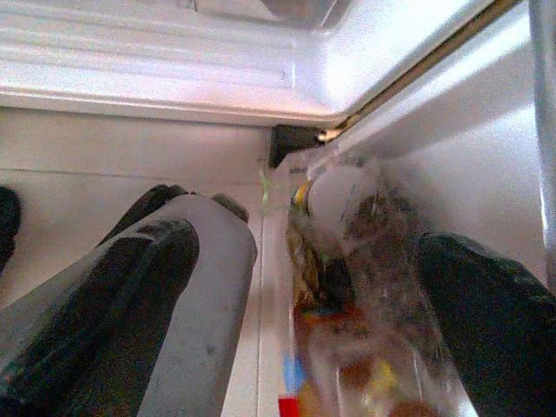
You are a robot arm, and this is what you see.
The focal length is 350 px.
Input: Give the 3D distance separating pixel (506, 382) and pixel (248, 45).
Output: about 53.2 cm
Input: Give the 3D distance separating pixel (156, 247) and pixel (484, 292).
Output: about 7.1 cm
Input: Give the 3D distance separating pixel (80, 301) and pixel (121, 256).
Output: about 1.2 cm
Input: How far does the camera sit from pixel (121, 256)?
Output: about 7.2 cm
Input: Range to pixel (484, 292)?
Output: about 7.4 cm
Input: how far away is pixel (506, 382) from the camera in this shot
Output: about 6.9 cm
